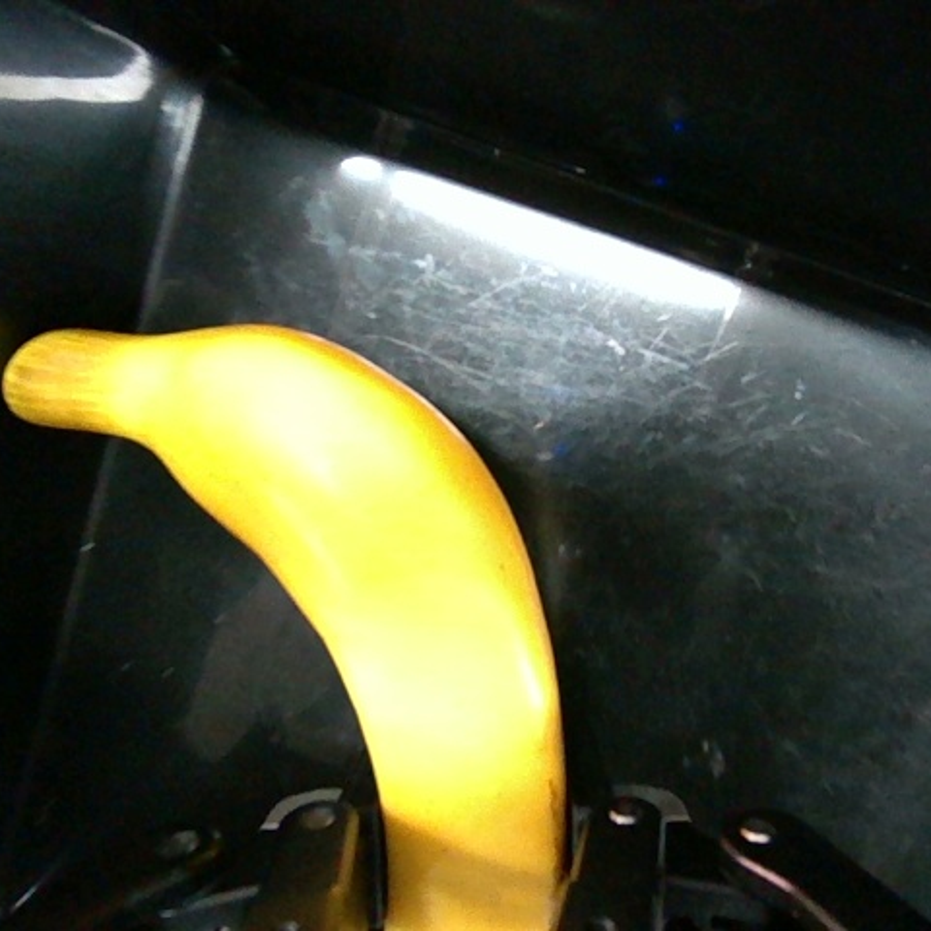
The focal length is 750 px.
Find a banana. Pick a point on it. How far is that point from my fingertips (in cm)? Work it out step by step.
Where the fingertips would meet: pixel (486, 758), depth ≈ 16.4 cm
Banana: pixel (315, 454), depth ≈ 15.8 cm
Ahead = object depth − fingertip depth = 15.8 − 16.4 = -0.6 cm
Right of the fingertips ≈ -3.6 cm
Down from the fingertips ≈ -6.6 cm
Straight-line distance = √(ahead² + right² + down²) = √((-0.6)² + (-3.6)² + (-6.6)²) = 7.5 cm
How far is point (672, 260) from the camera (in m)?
0.139
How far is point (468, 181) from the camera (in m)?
0.140
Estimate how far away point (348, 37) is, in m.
0.117
